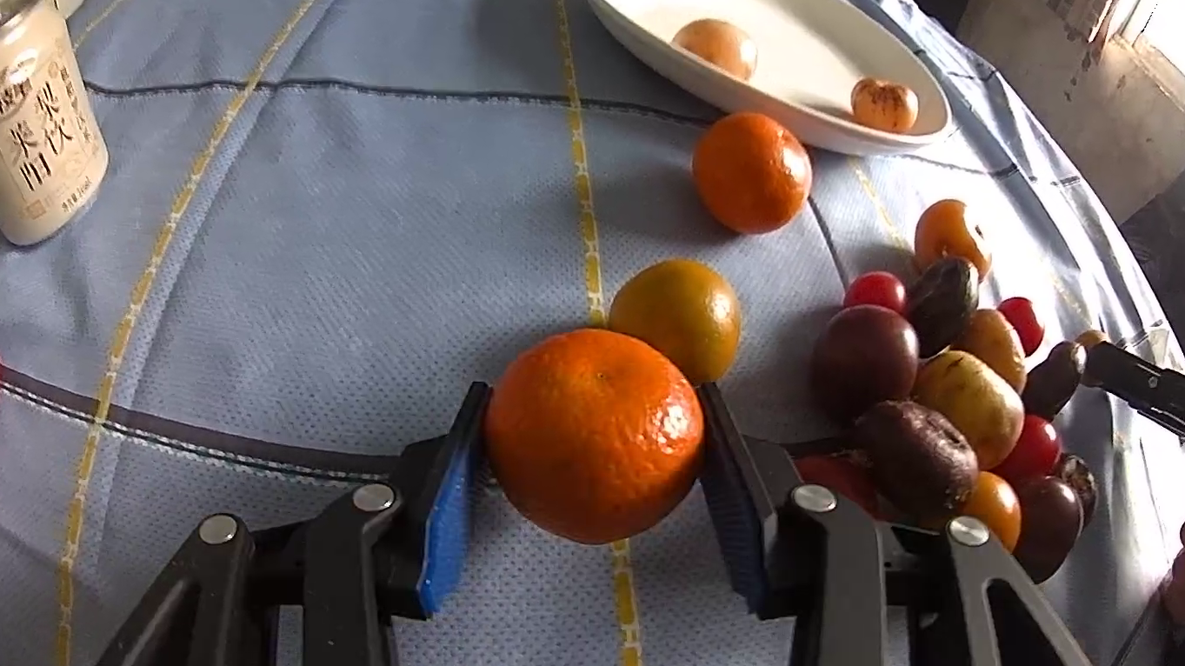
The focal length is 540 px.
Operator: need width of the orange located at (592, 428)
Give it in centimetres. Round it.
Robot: approx. 4 cm
